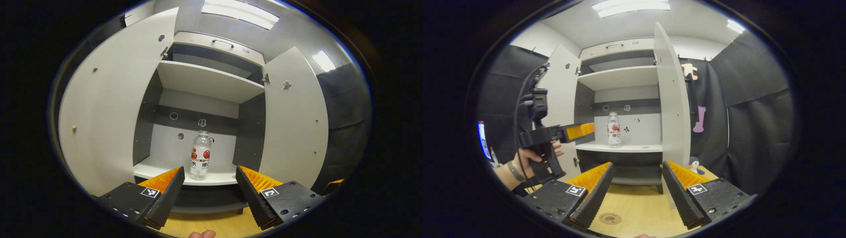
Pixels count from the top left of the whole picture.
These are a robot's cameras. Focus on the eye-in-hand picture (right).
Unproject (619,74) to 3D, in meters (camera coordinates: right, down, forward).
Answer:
(-0.081, -0.287, 0.516)

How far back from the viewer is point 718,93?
82.1cm

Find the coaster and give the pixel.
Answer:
(610, 218)

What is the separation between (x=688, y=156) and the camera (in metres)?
0.181

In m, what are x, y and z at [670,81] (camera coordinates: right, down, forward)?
(0.097, -0.127, 0.263)

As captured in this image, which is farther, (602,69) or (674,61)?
(602,69)

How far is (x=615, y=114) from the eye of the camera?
1.774 ft

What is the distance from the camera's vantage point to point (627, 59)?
0.544 metres

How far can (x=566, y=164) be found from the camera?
0.402 m

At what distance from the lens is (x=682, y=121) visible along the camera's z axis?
0.196 meters

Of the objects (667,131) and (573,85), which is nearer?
(667,131)

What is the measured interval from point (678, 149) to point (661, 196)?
18.72 inches

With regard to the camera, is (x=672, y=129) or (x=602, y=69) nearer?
(x=672, y=129)

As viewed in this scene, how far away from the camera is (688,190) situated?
6.5 centimetres

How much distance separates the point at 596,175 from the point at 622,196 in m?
0.552

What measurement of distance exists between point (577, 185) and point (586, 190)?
0.062ft

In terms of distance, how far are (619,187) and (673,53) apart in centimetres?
80.6

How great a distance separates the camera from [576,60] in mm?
446
